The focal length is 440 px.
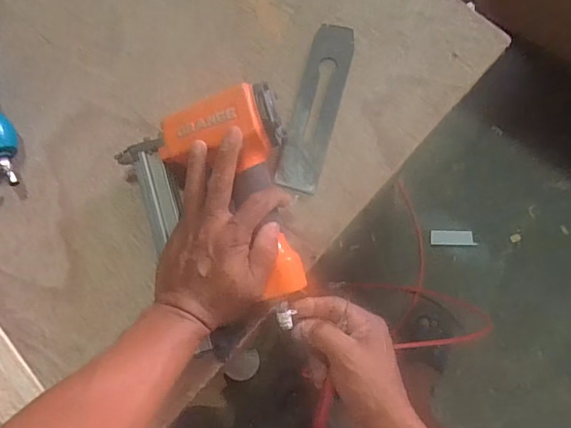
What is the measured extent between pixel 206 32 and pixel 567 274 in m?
1.066

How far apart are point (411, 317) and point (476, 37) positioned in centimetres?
83.3

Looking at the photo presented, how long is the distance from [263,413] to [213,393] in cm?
14.8

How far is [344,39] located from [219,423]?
1.125 m

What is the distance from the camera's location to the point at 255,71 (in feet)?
1.485

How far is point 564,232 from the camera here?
1.100 meters

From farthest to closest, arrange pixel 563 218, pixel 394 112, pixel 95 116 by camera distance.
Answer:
pixel 563 218 > pixel 95 116 > pixel 394 112

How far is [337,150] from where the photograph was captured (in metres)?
0.435

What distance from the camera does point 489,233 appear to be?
44.37 inches

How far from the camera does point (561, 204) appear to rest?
43.64 inches

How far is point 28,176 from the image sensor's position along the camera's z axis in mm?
481

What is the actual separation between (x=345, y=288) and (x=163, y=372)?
89.7 centimetres

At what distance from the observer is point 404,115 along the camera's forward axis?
1.404ft

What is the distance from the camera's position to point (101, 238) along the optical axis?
1.521 feet

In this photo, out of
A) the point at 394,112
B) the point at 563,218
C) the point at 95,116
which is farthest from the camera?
the point at 563,218

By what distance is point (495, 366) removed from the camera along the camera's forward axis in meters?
1.108

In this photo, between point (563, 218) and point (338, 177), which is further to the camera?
point (563, 218)

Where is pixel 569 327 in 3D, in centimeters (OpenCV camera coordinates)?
(70.7, 28.4, 108.8)

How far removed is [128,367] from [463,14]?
43.3cm

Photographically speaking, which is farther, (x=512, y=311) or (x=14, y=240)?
(x=512, y=311)

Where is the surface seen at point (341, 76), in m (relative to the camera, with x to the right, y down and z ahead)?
(0.057, -0.138, 0.438)

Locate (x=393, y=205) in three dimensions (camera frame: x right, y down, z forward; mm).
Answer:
(288, -22, 1167)

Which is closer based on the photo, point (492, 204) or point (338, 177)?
point (338, 177)
